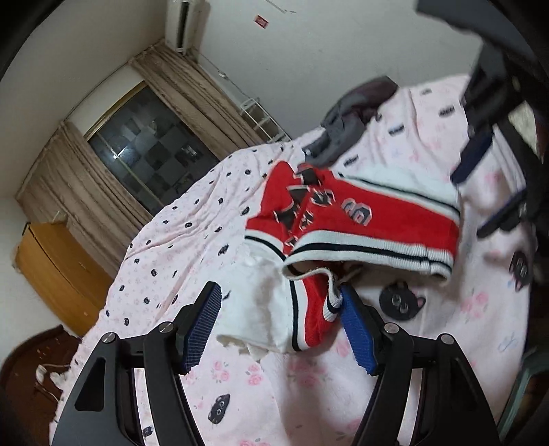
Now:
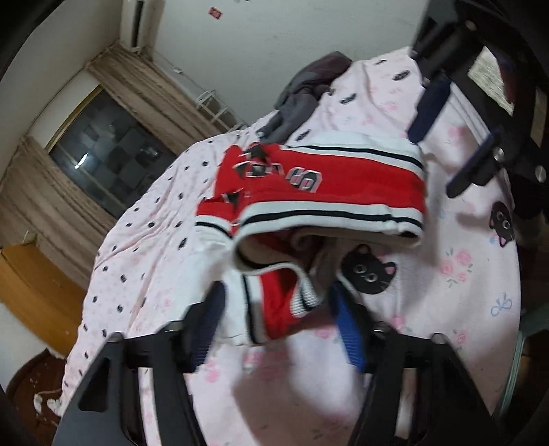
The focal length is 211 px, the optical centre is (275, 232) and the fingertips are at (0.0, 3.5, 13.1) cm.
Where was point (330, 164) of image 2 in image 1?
[380, 201]
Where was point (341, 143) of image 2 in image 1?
[392, 182]
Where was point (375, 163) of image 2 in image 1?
[420, 207]
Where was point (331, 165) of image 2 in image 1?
[381, 203]
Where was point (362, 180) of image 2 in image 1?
[407, 221]
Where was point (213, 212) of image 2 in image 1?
[265, 229]
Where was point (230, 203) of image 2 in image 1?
[281, 223]
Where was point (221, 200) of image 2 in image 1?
[272, 218]
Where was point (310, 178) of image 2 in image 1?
[361, 213]
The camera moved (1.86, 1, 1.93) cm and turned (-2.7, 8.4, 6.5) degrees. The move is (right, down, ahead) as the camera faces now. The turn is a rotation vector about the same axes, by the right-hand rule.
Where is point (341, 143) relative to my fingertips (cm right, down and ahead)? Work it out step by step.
Match in image 1: (392, 182)
Lens distortion: significant, but it mostly cancels in the depth
With the camera's turn undone = (392, 182) rotated by (2.7, -8.4, -6.5) degrees = (349, 164)
Parallax in y = 164 - 143 = 21 px
Pixels from centre = 164 - 232 = -68 px
Depth = (focal length · move down - pixels from centre · move ahead) / parallax = (211 · 1 - (-68) · 1.93) / 21 = (211 - (-131.24)) / 21 = 342.24 / 21 = 16.3 cm
Right of the camera ≈ 5.7 cm
Down from the camera ≈ -7.6 cm
From the fingertips = (right, down, depth) - fingertips = (5.7, -7.6, 16.3) - (0.0, 3.5, 13.1) = (5.7, -11.1, 3.2) cm
If I closed now, would that point be between the fingertips? no
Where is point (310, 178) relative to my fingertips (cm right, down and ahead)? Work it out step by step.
Match in image 1: (361, 213)
Lens distortion: small
With the camera's turn undone = (361, 213) rotated by (2.7, -8.4, -6.5) degrees = (324, 196)
Parallax in y = 196 - 178 = 18 px
Pixels from centre = 196 - 232 = -36 px
Depth = (focal length · move down - pixels from centre · move ahead) / parallax = (211 · 1 - (-36) · 1.93) / 18 = (211 - (-69.48)) / 18 = 280.48 / 18 = 15.6 cm
Right of the camera = (x - centre x) · depth / focal length = (310 - 275) · 15.6 / 211 = 2.6 cm
Down from the camera = (y - centre y) · depth / focal length = (178 - 232) · 15.6 / 211 = -4.0 cm
From the fingertips = (right, down, depth) - fingertips = (2.6, -4.0, 15.6) - (0.0, 3.5, 13.1) = (2.6, -7.5, 2.5) cm
If I closed now, would that point be between the fingertips? no
